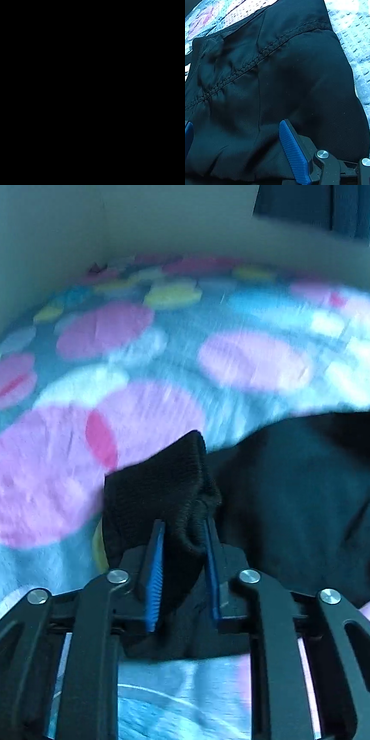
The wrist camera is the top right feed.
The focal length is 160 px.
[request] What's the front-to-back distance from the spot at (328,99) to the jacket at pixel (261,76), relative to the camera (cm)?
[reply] About 3.8 cm.
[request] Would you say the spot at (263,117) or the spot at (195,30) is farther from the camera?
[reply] The spot at (195,30).
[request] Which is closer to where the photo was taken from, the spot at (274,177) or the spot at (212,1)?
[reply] The spot at (274,177).
